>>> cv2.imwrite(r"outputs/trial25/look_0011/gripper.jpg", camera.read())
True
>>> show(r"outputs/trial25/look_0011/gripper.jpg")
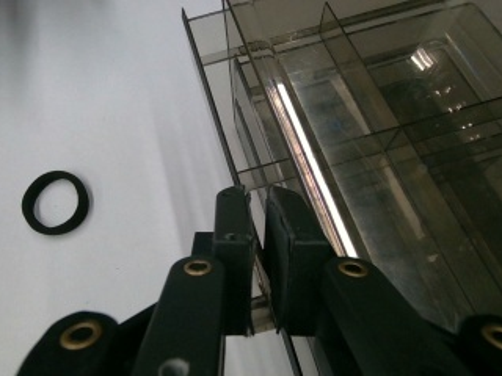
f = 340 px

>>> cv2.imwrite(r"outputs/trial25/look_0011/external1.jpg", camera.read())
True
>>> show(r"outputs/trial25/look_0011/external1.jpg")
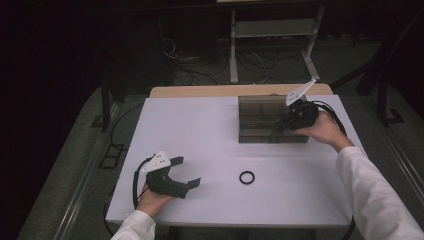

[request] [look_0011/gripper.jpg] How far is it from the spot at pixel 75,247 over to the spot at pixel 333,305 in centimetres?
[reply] Approx. 19.0 cm.
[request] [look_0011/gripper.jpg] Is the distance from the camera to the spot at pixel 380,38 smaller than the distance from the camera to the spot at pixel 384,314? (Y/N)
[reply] N.
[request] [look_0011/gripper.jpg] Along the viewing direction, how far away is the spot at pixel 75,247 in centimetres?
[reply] Approx. 20.8 cm.
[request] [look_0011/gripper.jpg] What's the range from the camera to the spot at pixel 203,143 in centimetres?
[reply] Approx. 23.6 cm.
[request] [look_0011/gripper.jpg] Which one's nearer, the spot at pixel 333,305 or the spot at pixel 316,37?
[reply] The spot at pixel 333,305.
